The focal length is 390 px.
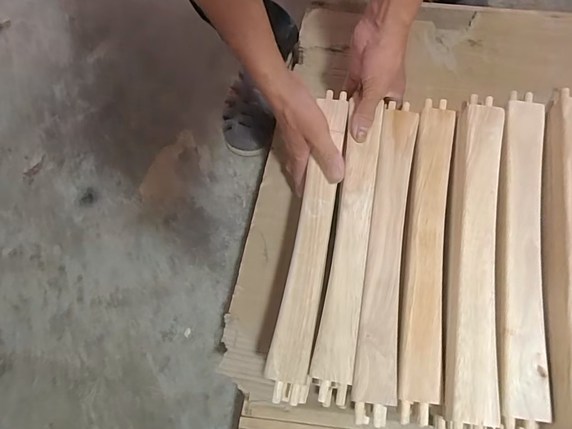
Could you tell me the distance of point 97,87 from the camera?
886 mm

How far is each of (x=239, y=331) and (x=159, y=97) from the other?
1.756 ft

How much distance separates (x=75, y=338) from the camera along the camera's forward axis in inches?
27.29

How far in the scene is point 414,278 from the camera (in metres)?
0.44

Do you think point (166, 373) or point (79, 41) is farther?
point (79, 41)

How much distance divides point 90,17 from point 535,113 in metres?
0.96

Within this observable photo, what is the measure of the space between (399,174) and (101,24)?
0.82m

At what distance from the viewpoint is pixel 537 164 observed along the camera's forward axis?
1.458ft

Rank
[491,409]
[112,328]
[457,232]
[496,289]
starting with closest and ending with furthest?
[491,409], [496,289], [457,232], [112,328]

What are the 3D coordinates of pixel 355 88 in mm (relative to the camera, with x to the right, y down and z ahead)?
(103, -183, 568)

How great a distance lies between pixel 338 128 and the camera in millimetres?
536

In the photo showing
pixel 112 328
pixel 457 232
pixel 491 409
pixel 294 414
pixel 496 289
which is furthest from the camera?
pixel 112 328

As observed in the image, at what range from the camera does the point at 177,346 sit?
663mm

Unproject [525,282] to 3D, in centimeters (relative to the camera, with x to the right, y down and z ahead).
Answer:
(25.9, 7.3, 39.5)

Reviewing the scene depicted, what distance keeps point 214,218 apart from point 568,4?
898 millimetres

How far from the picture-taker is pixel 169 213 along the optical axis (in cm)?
75.6

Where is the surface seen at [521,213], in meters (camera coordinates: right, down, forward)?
(0.270, -0.001, 0.422)

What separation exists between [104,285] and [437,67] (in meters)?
0.70

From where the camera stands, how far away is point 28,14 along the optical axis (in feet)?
3.30

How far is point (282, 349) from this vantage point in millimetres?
434

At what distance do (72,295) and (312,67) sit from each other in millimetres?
586

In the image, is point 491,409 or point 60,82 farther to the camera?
point 60,82

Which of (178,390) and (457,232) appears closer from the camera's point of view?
(457,232)
